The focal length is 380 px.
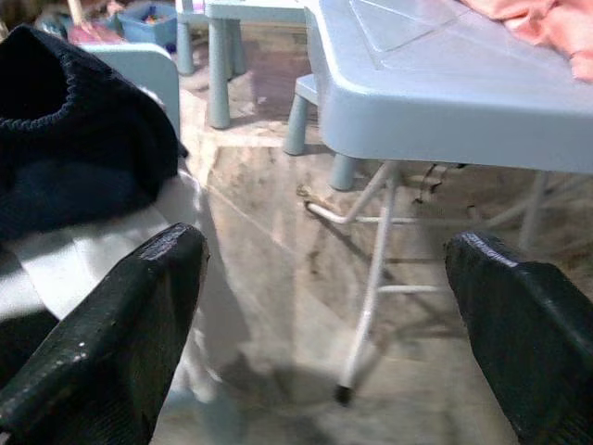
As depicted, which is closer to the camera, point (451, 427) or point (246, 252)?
point (451, 427)

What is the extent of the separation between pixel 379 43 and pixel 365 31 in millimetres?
26

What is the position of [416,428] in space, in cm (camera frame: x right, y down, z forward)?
(25.5, 45.2, 78.9)

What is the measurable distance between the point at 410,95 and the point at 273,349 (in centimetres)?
77.8

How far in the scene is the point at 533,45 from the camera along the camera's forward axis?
26.4 centimetres

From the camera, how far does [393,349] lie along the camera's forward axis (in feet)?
2.904

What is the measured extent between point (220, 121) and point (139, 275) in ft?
4.691

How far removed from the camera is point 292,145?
4.396 ft

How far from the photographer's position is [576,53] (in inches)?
9.95

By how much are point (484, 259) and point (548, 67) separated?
222 mm

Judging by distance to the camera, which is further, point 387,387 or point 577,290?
point 387,387

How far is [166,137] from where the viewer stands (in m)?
0.260

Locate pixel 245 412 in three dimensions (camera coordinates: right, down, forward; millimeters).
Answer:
(-112, 418, 794)

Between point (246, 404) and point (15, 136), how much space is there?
2.483 feet

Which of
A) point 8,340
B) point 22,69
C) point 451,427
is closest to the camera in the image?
point 22,69

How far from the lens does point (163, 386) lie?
7.5 cm

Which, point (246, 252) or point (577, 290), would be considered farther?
point (246, 252)

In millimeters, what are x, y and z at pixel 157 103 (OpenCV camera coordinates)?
(-92, -76, 245)

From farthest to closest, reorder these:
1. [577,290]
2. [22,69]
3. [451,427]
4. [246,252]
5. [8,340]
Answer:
[246,252] → [451,427] → [8,340] → [22,69] → [577,290]

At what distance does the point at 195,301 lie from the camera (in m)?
0.094

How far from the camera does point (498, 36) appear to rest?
0.900 ft

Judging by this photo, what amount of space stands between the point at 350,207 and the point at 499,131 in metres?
0.996

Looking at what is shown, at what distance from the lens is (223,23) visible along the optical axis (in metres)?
1.226
